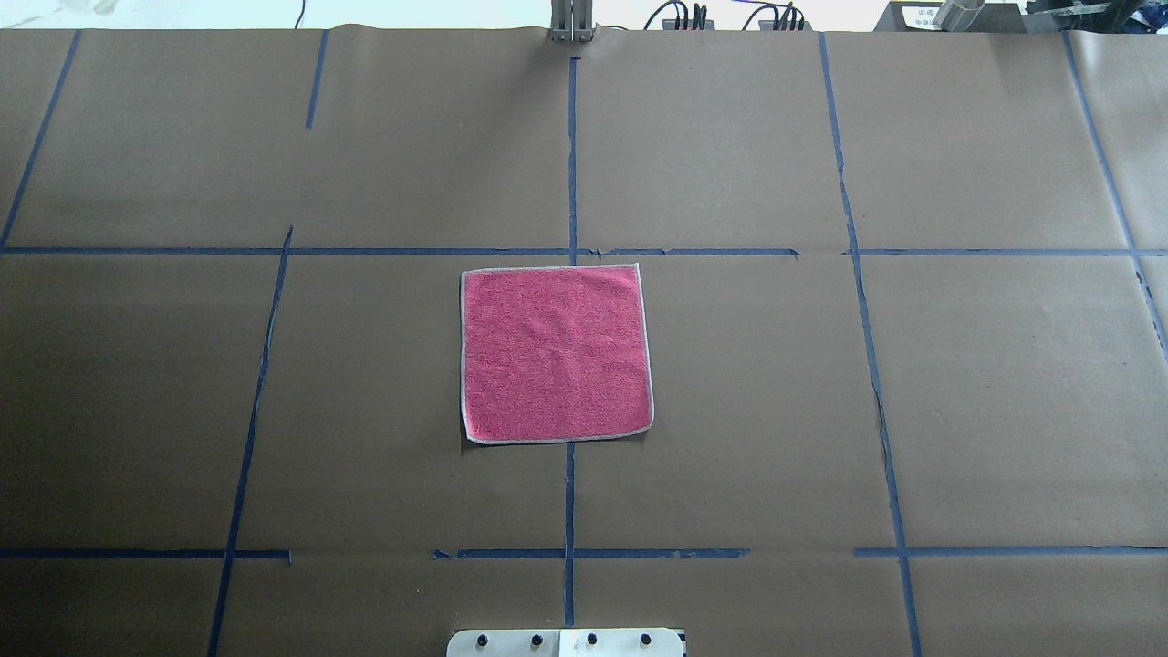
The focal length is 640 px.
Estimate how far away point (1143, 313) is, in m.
0.867
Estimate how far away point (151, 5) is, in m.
1.190
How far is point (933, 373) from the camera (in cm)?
83.6
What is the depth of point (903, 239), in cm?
90.5
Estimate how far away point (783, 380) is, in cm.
83.2
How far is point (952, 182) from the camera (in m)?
0.941
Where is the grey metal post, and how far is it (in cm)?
(572, 21), 99.1 cm
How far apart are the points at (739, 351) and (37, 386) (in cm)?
91.0
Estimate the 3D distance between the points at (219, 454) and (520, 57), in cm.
72.3
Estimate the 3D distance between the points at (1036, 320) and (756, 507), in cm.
47.0
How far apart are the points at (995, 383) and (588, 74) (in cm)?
73.5
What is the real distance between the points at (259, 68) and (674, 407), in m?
0.835
